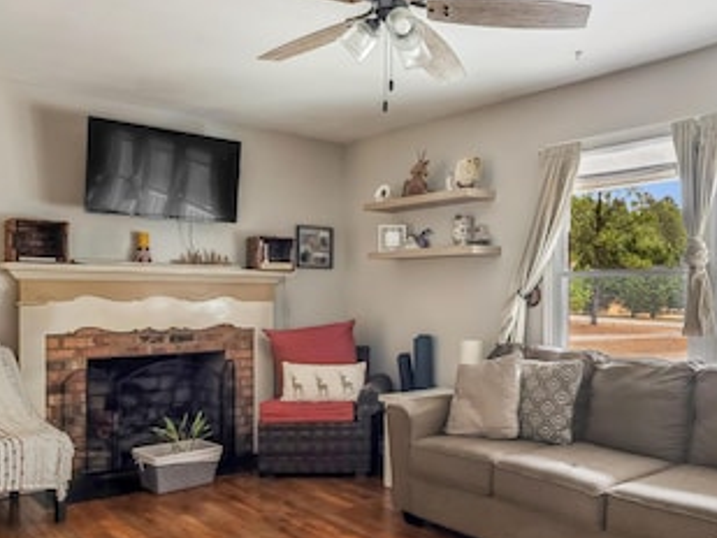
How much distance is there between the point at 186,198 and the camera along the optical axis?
497cm

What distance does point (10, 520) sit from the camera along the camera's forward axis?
4037mm

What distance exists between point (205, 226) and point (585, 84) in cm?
287

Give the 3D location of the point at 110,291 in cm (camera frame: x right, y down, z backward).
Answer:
(-157, 15, -478)

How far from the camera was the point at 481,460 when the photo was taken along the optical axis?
3158mm

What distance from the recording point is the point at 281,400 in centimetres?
485

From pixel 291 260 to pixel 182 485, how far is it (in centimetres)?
182

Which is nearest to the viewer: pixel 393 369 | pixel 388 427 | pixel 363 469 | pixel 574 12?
pixel 574 12

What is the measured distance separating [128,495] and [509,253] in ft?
9.18

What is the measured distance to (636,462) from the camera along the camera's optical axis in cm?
288

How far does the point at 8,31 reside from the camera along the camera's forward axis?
3.68 m

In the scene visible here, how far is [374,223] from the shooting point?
562cm

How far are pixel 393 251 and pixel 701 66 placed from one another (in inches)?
92.9

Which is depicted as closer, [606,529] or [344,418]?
[606,529]

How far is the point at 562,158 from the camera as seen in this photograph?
4010mm

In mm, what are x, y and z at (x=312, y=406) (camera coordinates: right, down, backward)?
(-287, 936, -4699)

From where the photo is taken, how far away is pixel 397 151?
5.35 meters

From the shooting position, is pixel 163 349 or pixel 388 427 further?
pixel 163 349

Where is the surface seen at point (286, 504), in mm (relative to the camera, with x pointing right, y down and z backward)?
(-399, 1384, -4079)

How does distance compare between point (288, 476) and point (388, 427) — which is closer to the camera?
point (388, 427)

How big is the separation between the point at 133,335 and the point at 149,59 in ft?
6.01

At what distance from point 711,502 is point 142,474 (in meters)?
3.47

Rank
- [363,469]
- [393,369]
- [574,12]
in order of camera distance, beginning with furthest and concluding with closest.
[393,369], [363,469], [574,12]
